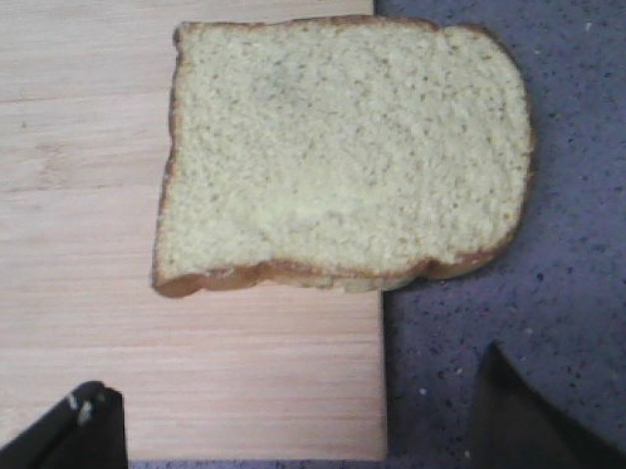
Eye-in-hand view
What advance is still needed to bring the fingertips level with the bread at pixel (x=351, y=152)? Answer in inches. 5.4 inches
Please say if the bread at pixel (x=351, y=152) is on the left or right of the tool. right
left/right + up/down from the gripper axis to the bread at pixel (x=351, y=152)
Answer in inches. right by 0.9 inches / up by 0.9 inches
